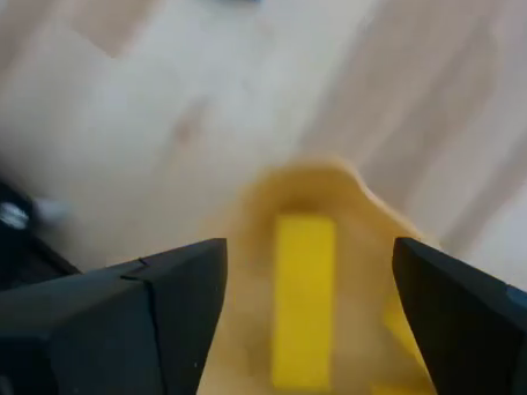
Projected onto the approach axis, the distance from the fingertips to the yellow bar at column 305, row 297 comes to 41 millimeters.
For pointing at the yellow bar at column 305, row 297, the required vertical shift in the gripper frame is down.
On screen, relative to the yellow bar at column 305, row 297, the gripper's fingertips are higher.
